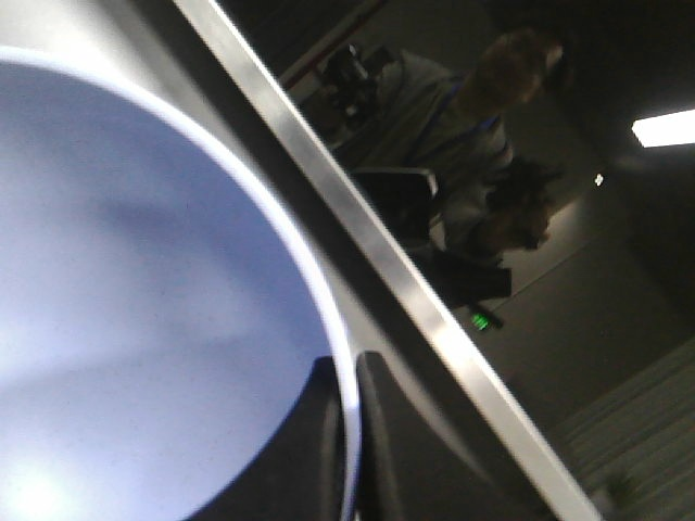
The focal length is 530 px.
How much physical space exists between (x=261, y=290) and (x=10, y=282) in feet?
0.28

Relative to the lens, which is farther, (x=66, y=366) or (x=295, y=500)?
(x=66, y=366)

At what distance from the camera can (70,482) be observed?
0.17 m

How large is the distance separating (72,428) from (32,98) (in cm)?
10.6

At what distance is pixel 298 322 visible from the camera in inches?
5.78

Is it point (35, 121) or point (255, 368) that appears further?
point (255, 368)

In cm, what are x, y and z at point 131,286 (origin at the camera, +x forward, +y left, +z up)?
(17.6, 7.2, -1.2)

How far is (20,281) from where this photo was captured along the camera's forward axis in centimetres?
17.3

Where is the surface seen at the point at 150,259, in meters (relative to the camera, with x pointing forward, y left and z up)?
(0.173, 0.065, -0.003)

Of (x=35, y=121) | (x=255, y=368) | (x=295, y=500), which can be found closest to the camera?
(x=295, y=500)

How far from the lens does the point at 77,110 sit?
134 mm

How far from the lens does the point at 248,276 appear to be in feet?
0.52

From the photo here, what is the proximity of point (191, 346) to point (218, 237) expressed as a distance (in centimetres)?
4.1

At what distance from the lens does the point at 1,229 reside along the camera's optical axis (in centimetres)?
16.4

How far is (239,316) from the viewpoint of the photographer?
164 mm

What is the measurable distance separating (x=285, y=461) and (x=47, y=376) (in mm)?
137

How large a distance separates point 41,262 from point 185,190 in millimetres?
61

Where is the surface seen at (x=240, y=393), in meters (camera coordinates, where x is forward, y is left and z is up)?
(0.164, 0.034, -0.044)

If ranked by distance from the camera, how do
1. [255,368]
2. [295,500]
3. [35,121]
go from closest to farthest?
[295,500]
[35,121]
[255,368]

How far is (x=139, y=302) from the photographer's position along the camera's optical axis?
176mm

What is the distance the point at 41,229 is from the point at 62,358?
43 mm

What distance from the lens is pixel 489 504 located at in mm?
63
